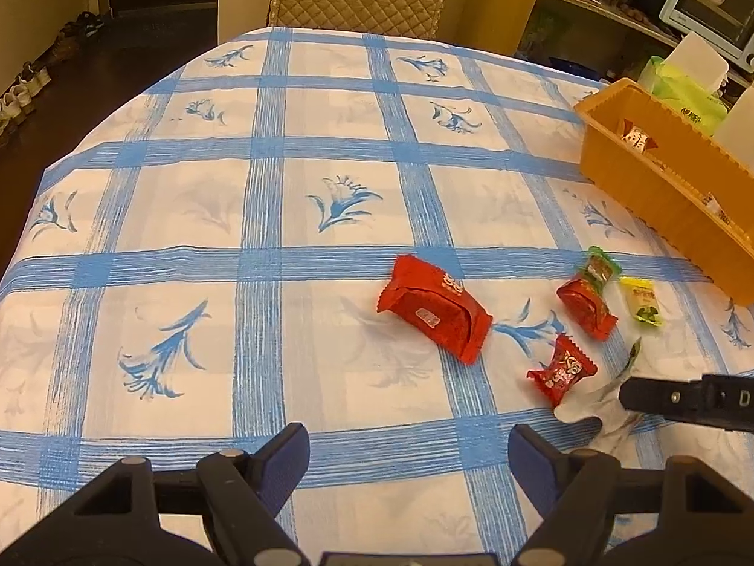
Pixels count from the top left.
Q: If a marble started at the silver pouch and rolled straight toward the left edge of the photo, would it cross the photo's centre line?
A: Yes
Q: A box must be placed so both the large red pack seen at (x=434, y=308) and the green tissue pack seen at (x=684, y=90) are to its right in the image. Which one should it sit just beside, the large red pack seen at (x=434, y=308) or the green tissue pack seen at (x=684, y=90)?
A: The large red pack
Q: Judging sizes from this photo as if everything were the same distance away, would you overestimate or underestimate the size of the green tissue pack seen at (x=684, y=90) relative to the silver pouch?
A: Underestimate
Q: Which edge of the image, left or right, should be trimmed inward to remove the large red pack seen at (x=434, y=308) while keeping the green tissue pack seen at (x=684, y=90)?
A: Left
Q: If the green tissue pack seen at (x=684, y=90) were moved to exactly where the silver pouch is, would it look smaller in the photo?
A: No
